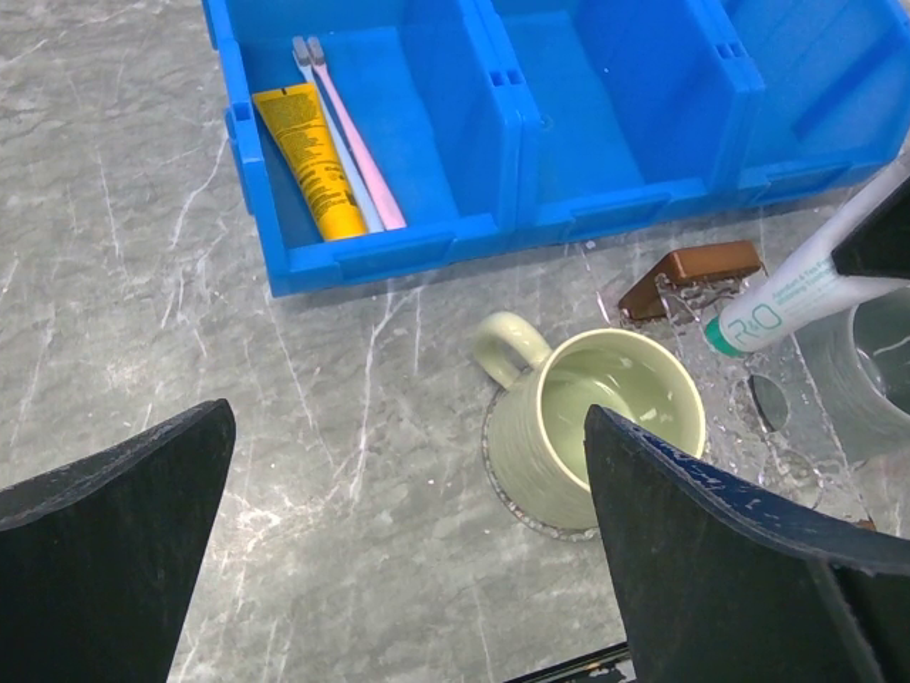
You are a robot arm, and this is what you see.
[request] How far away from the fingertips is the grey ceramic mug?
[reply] Roughly 41.3 centimetres.
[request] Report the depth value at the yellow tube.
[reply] Around 43.6 centimetres.
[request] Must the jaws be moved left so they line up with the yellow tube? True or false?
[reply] True.
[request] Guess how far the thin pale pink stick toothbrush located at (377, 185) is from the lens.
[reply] Depth: 42.6 centimetres.
